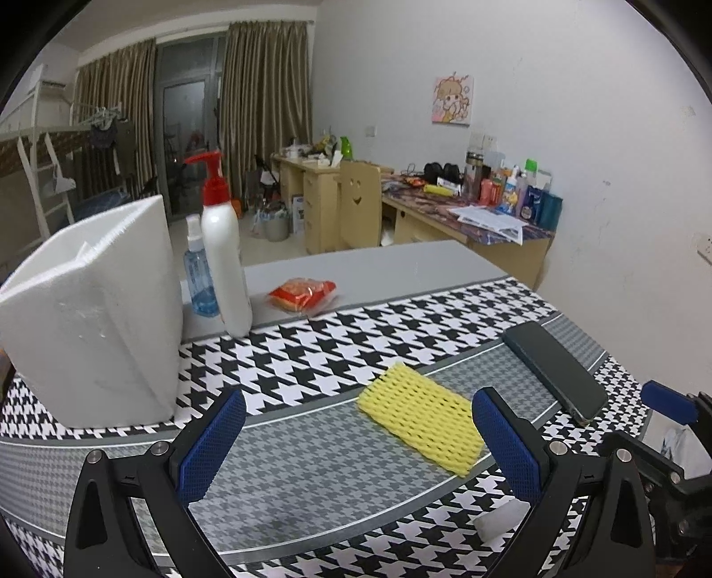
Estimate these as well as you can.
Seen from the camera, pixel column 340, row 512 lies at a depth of 6.0 in.
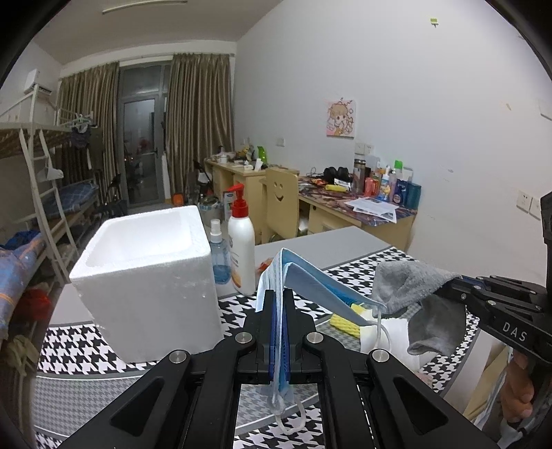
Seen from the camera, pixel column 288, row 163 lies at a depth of 85.0 in.
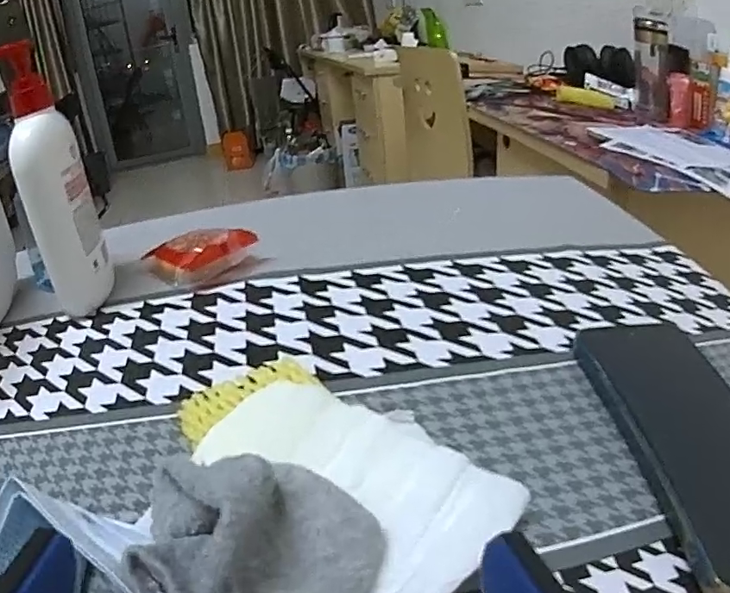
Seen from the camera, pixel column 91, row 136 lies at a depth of 134.7 in.
